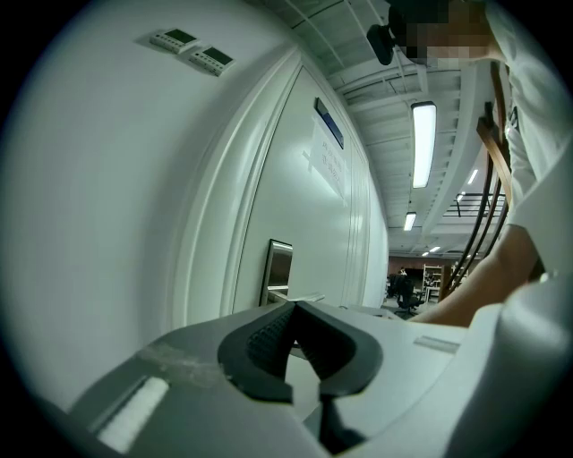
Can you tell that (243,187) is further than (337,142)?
No

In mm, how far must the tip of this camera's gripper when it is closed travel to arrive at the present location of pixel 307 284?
306

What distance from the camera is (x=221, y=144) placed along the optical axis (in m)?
0.180

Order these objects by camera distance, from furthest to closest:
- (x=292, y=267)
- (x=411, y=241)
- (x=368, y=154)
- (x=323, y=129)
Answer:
1. (x=411, y=241)
2. (x=368, y=154)
3. (x=323, y=129)
4. (x=292, y=267)

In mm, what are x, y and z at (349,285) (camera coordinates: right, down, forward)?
(334, 303, 674)

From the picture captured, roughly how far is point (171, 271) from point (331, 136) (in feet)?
2.413

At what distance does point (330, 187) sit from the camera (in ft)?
1.671

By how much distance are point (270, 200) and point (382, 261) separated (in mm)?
2339

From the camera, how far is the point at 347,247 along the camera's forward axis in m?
0.636

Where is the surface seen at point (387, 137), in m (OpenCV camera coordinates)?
(1.032, -0.979, 1.060)

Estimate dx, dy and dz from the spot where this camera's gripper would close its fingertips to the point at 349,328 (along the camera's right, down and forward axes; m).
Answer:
(0.025, 0.000, -0.050)

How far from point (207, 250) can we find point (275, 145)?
0.284 m

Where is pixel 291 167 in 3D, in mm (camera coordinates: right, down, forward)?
(8, -170, 344)

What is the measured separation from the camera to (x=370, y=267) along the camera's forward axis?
1.106 meters

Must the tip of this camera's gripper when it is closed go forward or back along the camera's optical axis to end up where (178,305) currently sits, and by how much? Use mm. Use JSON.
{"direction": "forward", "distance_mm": 26}

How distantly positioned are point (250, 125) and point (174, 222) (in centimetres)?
23.1

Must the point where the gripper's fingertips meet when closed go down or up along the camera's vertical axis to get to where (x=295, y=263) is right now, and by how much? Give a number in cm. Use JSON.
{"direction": "down", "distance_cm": 3.4}

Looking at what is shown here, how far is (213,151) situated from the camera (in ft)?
0.579

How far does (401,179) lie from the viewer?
1495mm

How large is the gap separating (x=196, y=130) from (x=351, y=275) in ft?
2.724

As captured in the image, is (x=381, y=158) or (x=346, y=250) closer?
(x=346, y=250)

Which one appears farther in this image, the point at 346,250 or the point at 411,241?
the point at 411,241

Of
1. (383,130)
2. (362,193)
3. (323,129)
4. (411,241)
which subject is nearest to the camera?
(323,129)

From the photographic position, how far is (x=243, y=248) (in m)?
0.245

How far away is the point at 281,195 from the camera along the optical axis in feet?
1.041

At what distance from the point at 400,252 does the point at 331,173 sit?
202.91 inches

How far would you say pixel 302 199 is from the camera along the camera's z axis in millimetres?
376
